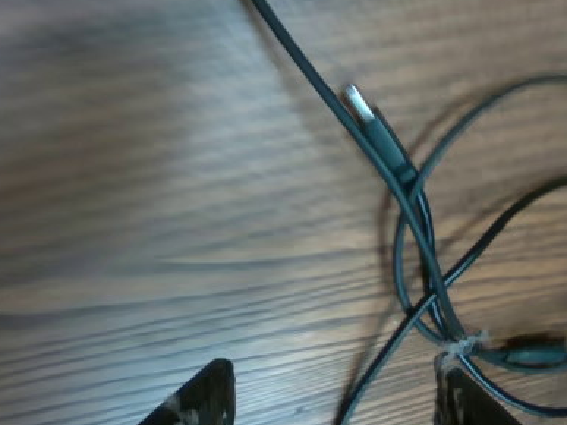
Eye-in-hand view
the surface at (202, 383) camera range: 83 mm
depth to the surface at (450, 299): 215 mm
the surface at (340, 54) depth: 178 mm
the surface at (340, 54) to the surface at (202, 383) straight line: 135 mm
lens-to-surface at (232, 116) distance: 174 mm
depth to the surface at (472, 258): 210 mm
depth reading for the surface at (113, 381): 186 mm
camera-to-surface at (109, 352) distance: 183 mm
